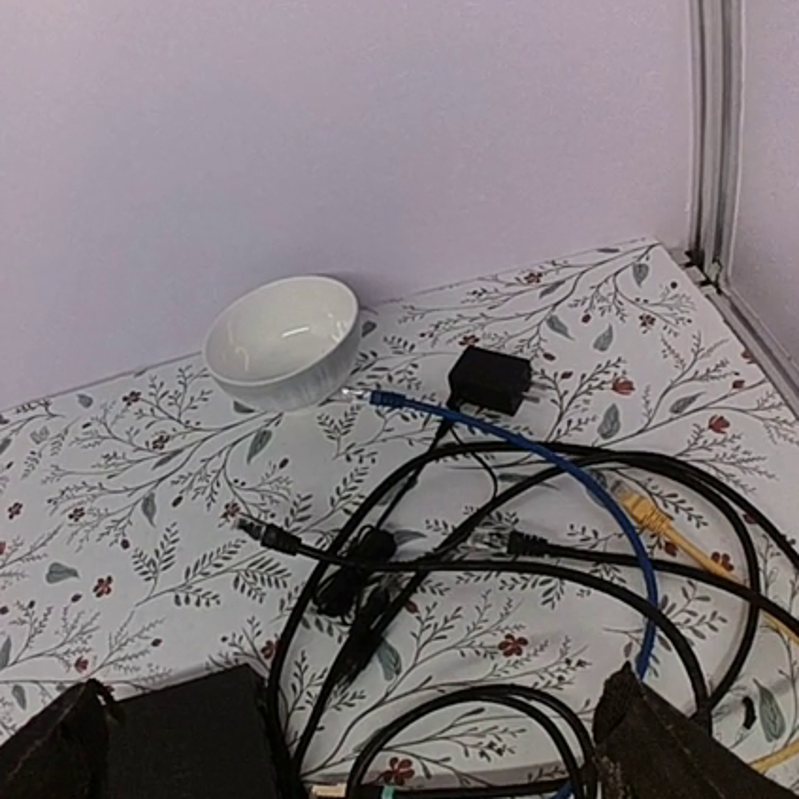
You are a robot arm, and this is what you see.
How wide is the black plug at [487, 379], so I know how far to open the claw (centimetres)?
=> ~5.4 centimetres
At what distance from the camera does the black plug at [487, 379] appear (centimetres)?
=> ~42.7 centimetres
